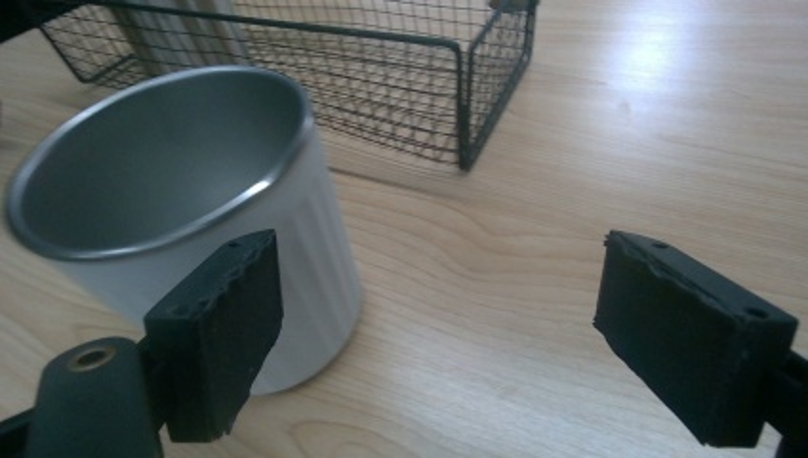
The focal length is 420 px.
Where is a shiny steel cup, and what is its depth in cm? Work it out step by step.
Location: (183, 166)
Opposite edges: (86, 111), (358, 307)
Span in the image = sqrt((358 - 86)**2 + (307 - 111)**2) = 335 px
Real span ~ 12.0 cm
Depth = focal length * real span / span in the image = 420 * 12.0 / 335 = 15.0 cm
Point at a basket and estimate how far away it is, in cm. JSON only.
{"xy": [408, 67], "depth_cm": 33.4}
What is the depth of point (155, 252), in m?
0.095
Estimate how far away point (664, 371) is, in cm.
7.4
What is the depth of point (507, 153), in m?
0.256
